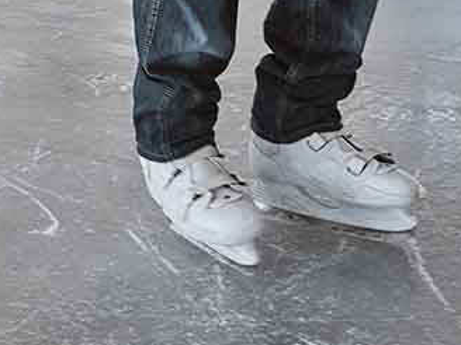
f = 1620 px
i need the depth for the white skate boot @ (333, 183)
Give it in m.
2.49 meters
